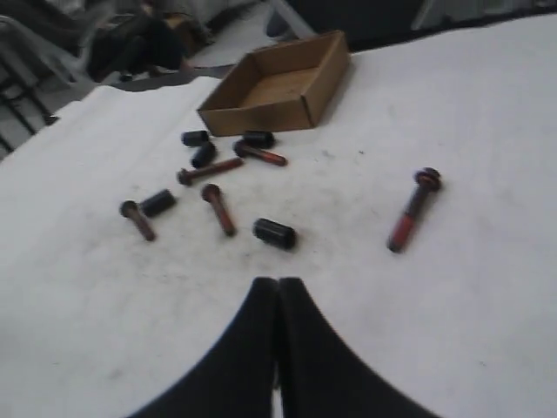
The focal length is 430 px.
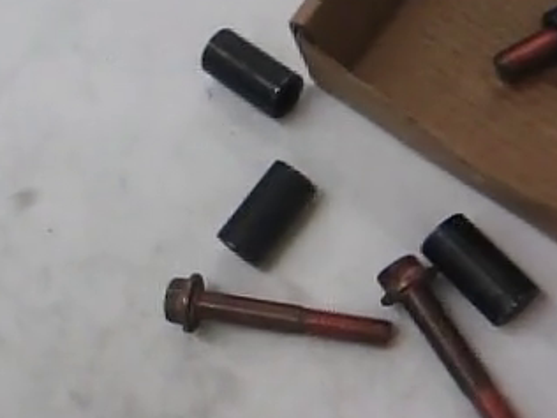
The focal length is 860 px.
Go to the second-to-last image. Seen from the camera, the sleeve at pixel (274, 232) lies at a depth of 34.5 cm.
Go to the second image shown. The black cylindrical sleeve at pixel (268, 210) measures 1.9 cm across.
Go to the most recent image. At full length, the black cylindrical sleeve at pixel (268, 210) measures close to 3.3 cm.
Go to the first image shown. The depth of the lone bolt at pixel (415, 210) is 31.7 cm.
